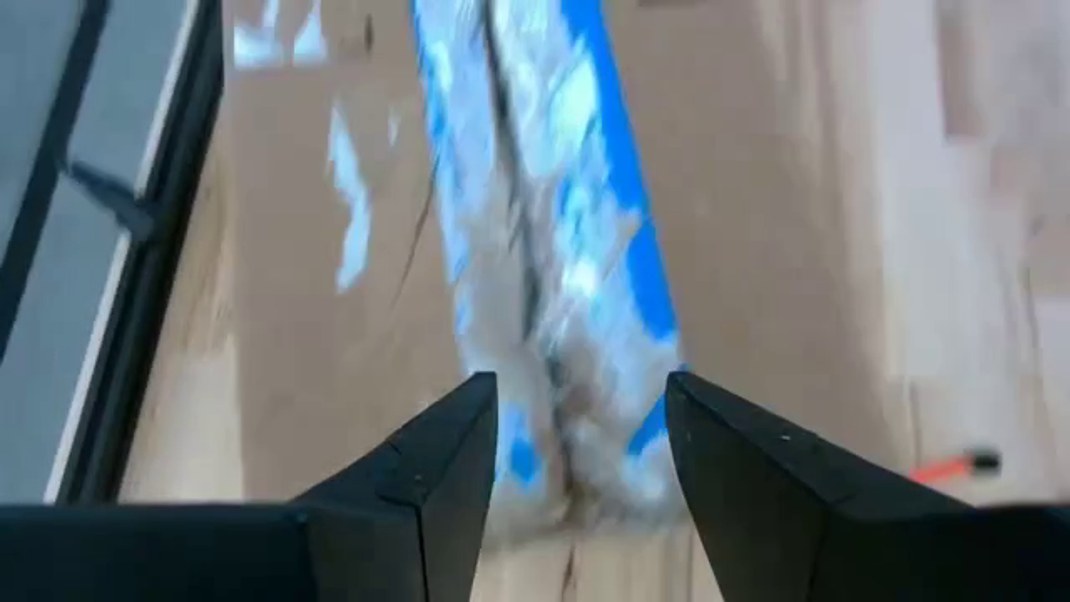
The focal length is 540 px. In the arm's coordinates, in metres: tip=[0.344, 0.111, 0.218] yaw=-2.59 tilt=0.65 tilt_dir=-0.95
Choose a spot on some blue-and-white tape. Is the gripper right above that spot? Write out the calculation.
Blue-and-white tape: pixel (544, 251)
Going straight down, the gripper lands at: (583, 427)
Error right in the image ≈ -0.012 m
Error up in the image ≈ 0.059 m
Image right, in the arm's axes = (cos(yaw), sin(yaw)) = (cos(-2.59), sin(-2.59)) = (-0.852, -0.524)
Image up, in the arm's axes = (-sin(yaw), cos(yaw)) = (0.524, -0.852)
Move = error right × image right + error up × image up = -0.012 × (-0.852, -0.524) + 0.059 × (0.524, -0.852) = (0.041, -0.044) m
New position = tip + move = (0.344, 0.111) + (0.041, -0.044) = (0.385, 0.067) m
Length of the move = √(0.041² + (-0.044)²) = 0.060 m
Lined up (within 0.02 m)? 0.060 ≥ 0.02, so no
